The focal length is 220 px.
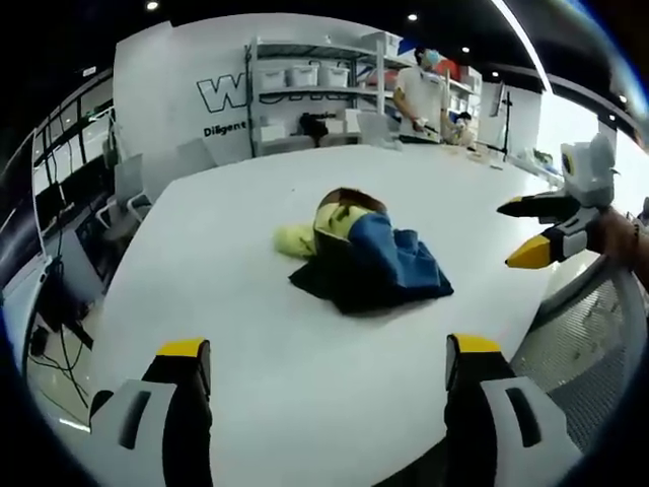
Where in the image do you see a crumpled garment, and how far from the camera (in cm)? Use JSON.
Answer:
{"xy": [367, 259], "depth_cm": 23.9}

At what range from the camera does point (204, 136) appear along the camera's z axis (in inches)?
78.76

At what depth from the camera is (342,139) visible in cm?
264.4

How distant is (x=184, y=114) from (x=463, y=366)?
9.269 ft

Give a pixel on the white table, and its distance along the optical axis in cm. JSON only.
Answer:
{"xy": [254, 335], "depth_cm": 22.0}

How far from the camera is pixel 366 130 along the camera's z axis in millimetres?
2024

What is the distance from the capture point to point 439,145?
1.500 meters

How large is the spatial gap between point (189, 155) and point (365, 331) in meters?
2.022

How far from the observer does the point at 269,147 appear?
2.128 metres

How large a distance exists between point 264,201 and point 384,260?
0.394 meters

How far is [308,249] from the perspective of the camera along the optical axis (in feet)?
1.085

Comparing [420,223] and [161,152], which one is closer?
[420,223]

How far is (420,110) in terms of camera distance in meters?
1.333

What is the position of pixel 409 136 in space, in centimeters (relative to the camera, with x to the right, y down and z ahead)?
(63.0, -84.0, 146.2)

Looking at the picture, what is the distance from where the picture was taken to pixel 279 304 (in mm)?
259

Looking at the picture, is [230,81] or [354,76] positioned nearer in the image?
[230,81]

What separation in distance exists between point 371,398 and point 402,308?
12.0cm

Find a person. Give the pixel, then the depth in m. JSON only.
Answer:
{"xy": [418, 96], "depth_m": 1.295}

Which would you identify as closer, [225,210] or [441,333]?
[441,333]

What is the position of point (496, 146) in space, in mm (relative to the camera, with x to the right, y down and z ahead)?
(1628, -941, 1459)
